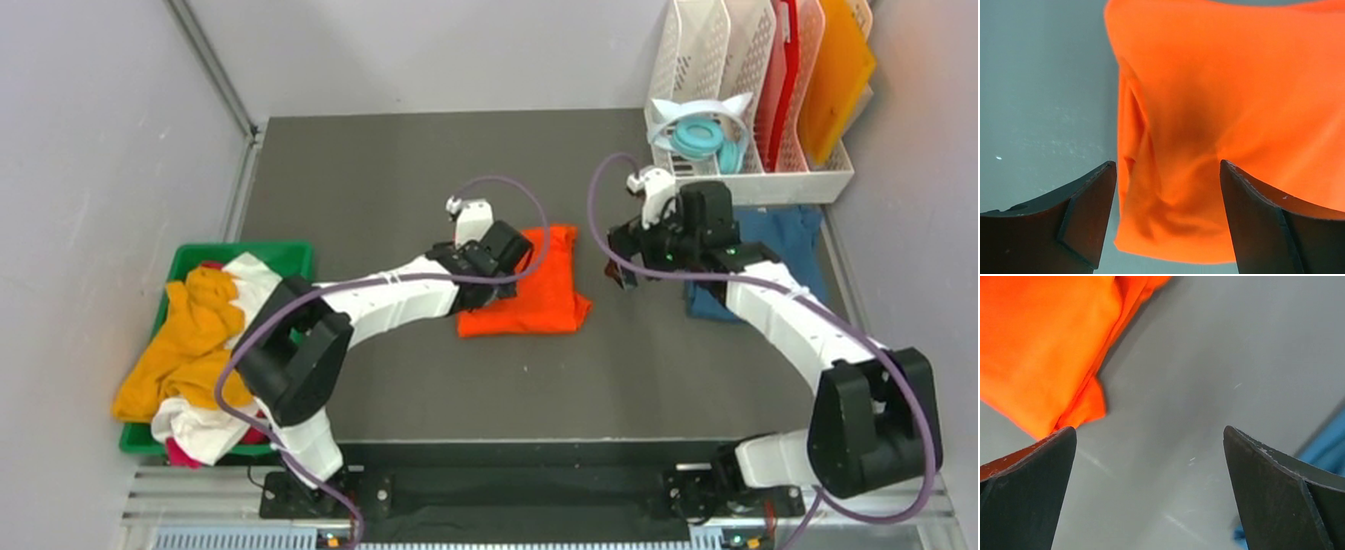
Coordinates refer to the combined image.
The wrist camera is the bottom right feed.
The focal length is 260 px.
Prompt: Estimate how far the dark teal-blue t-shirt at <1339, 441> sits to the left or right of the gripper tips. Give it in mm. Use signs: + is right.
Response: 166

